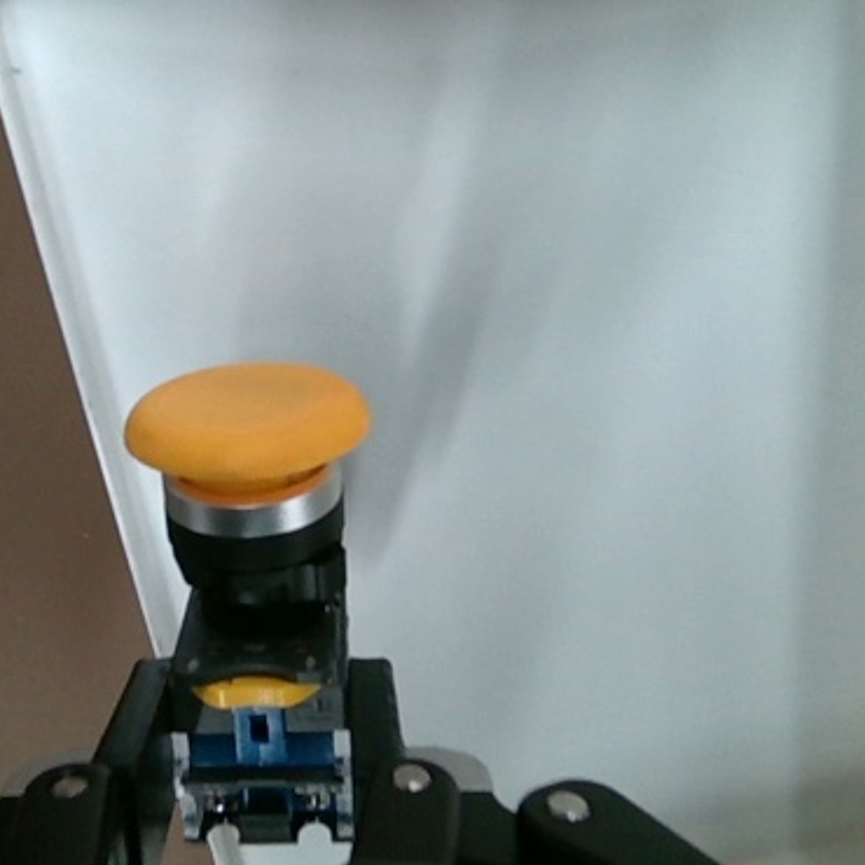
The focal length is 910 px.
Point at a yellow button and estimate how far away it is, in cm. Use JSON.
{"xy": [251, 426], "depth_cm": 14.4}
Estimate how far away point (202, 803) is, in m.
0.151
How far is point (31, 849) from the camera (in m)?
0.101
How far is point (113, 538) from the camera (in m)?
0.455
